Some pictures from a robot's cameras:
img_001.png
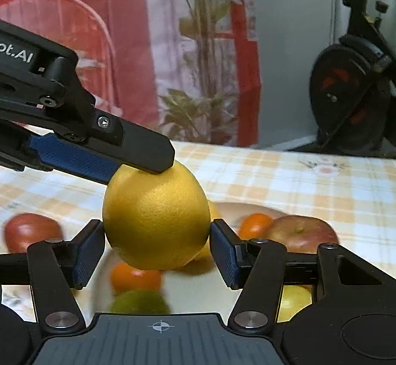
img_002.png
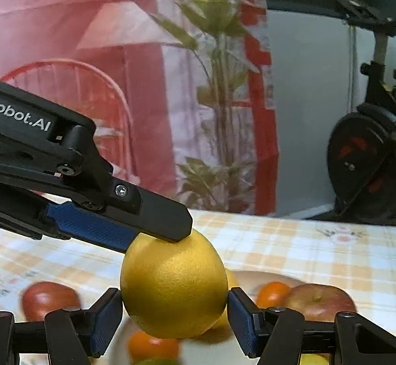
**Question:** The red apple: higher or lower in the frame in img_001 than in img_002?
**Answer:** higher

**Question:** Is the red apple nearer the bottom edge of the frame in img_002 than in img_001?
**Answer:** yes

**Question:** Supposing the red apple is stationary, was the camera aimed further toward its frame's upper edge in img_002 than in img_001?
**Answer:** yes

